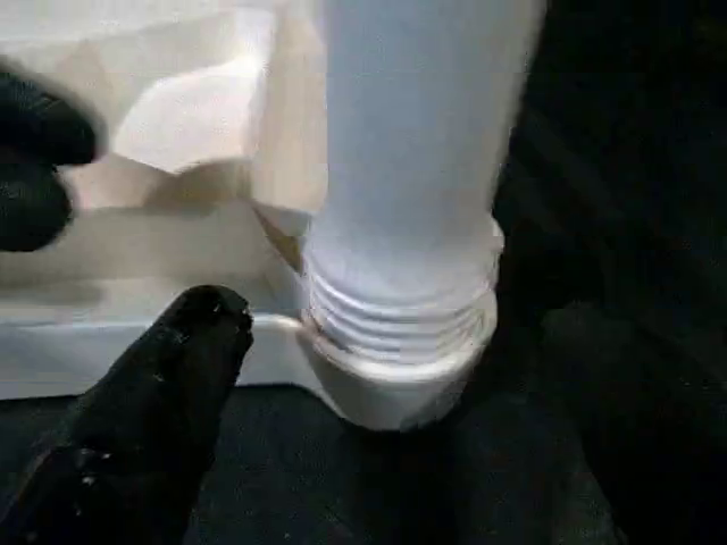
(1) is the camera less than 40 centimetres away from the point at x=596, y=510
a. No
b. Yes
Solution: b
